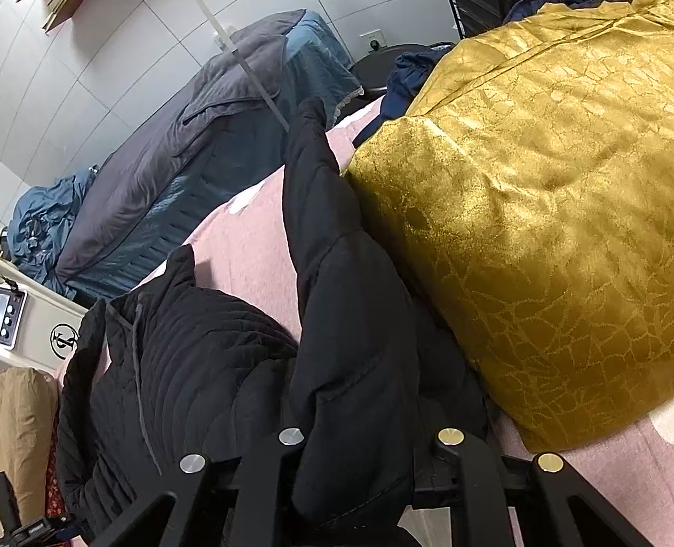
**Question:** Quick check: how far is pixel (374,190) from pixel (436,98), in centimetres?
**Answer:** Around 10.7 cm, point to point.

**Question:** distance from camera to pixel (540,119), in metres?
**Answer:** The camera is 0.113 m from pixel (540,119).

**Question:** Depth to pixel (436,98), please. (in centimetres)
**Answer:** Somewhere near 19.2 cm.

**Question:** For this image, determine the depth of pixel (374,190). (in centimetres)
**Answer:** 14.2 cm, roughly.

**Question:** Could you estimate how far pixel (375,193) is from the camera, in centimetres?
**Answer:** Approximately 14.2 cm.

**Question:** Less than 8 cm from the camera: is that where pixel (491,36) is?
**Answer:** no

